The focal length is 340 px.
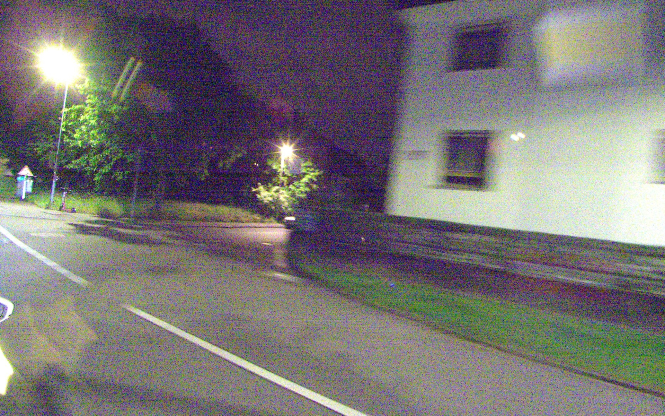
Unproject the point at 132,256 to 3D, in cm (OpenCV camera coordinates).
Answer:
(-499, 93, 847)

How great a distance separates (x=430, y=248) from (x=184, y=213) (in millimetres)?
19681

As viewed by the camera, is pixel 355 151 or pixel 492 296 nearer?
pixel 492 296

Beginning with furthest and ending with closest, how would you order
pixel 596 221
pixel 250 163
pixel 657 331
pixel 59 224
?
pixel 250 163 → pixel 59 224 → pixel 596 221 → pixel 657 331

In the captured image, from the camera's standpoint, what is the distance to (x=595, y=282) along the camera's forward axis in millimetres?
6196

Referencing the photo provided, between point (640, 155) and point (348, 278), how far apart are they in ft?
21.7

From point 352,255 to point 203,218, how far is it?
17.1 metres

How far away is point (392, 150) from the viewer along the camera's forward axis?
19638mm

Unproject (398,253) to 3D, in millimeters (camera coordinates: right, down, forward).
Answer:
(1490, 806, 7879)

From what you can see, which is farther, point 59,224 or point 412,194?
point 59,224

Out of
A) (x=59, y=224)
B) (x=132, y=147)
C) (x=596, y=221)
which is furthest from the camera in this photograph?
(x=132, y=147)

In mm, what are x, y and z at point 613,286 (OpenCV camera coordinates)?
(5113, 1214, 6262)

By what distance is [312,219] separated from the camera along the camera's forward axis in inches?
374

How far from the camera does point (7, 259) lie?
6591 mm

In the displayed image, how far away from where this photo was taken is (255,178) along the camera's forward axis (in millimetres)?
33206

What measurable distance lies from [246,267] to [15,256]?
14.9 ft

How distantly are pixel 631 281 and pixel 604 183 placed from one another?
2.39 metres

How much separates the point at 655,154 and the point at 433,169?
4456 mm

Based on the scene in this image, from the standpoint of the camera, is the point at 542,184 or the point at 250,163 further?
the point at 250,163

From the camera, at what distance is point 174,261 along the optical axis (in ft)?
27.4

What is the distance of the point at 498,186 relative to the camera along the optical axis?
827 centimetres

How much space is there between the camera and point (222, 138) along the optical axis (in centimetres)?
1857

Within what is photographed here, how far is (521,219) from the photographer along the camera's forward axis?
800cm
